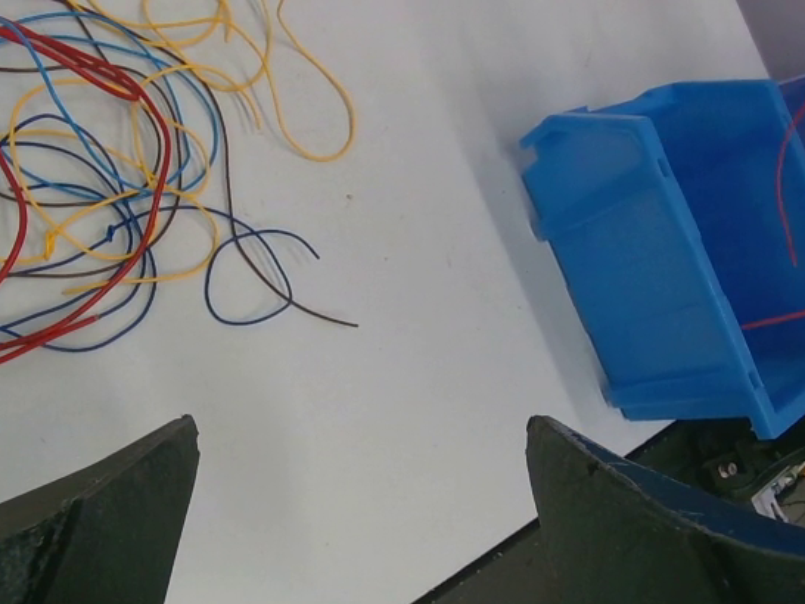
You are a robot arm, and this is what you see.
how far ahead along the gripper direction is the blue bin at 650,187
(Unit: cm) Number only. 21.2
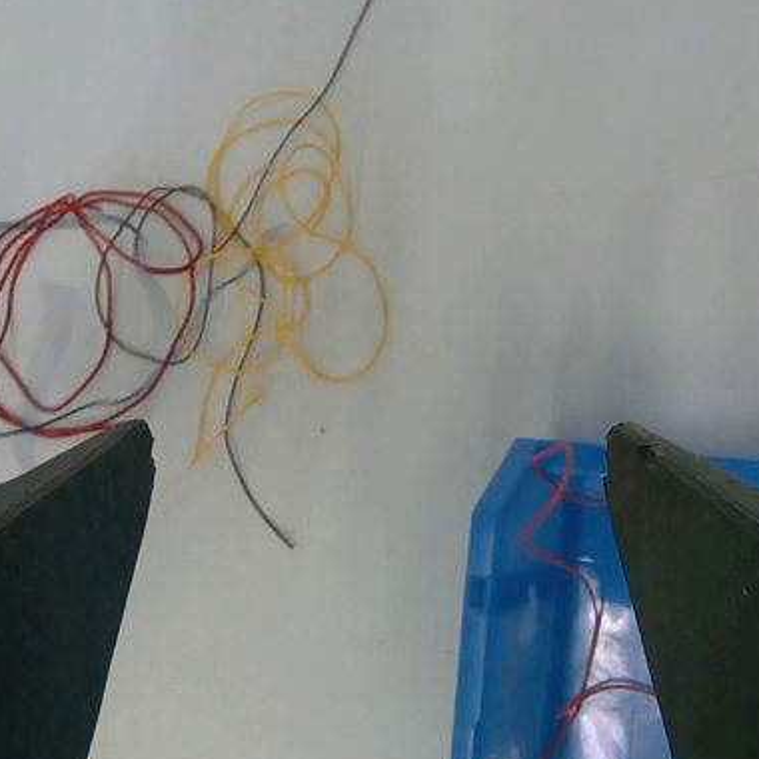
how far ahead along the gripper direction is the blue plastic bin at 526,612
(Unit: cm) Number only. 4.3
